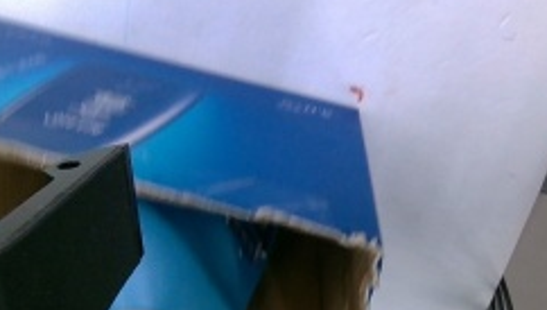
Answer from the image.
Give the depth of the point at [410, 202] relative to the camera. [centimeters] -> It's 34.7 centimeters away.
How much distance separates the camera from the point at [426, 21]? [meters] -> About 0.299 meters.
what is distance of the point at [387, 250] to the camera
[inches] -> It's about 14.3 inches away.
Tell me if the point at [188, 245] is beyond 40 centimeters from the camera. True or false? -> false
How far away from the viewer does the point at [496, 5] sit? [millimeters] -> 291 millimeters from the camera.
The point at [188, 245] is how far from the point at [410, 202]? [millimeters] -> approx 205 millimeters
